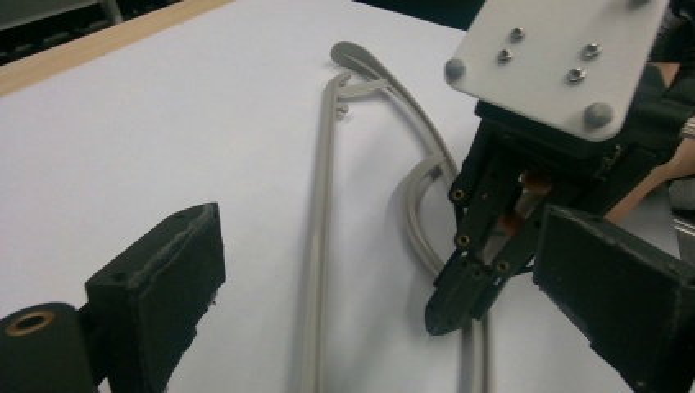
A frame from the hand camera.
What depth does the camera see pixel x=497, y=99 at?
[A] 7.1 cm [B] 4.2 cm [C] 12.0 cm [D] 2.5 cm
C
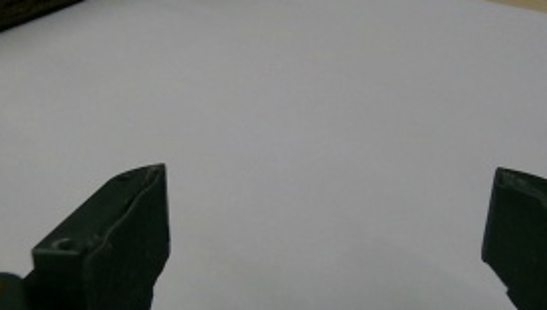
What depth does the camera see pixel x=390, y=122 at?
[A] 49.8 cm [B] 27.1 cm [C] 14.7 cm
B
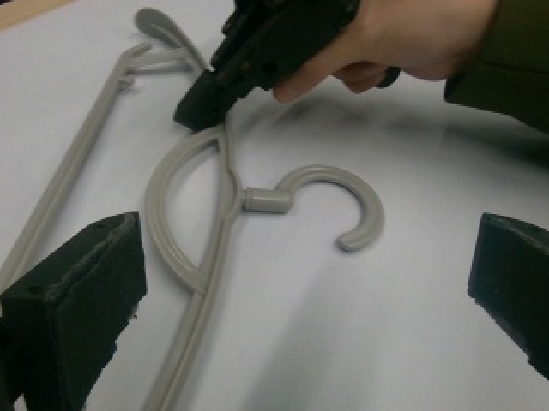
What depth does the camera see pixel x=278, y=65 at?
[A] 20.3 cm [B] 12.1 cm
A
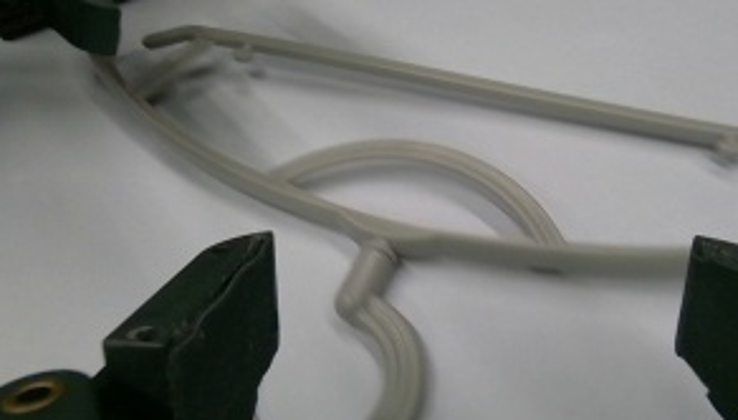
What depth does the camera see pixel x=585, y=165 at?
[A] 22.3 cm [B] 12.9 cm
A
